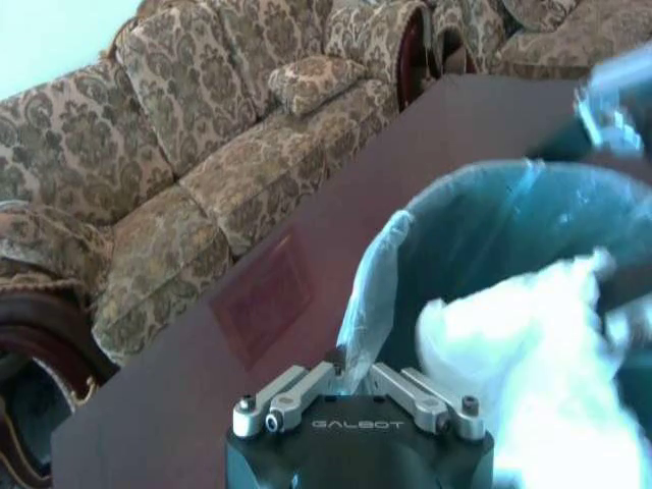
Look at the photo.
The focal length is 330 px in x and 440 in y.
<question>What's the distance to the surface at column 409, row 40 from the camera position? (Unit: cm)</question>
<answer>188.0 cm</answer>
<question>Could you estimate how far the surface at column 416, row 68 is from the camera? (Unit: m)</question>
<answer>1.953 m</answer>
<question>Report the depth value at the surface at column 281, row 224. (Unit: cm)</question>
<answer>109.0 cm</answer>
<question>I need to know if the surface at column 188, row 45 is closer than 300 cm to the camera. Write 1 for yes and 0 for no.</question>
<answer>1</answer>
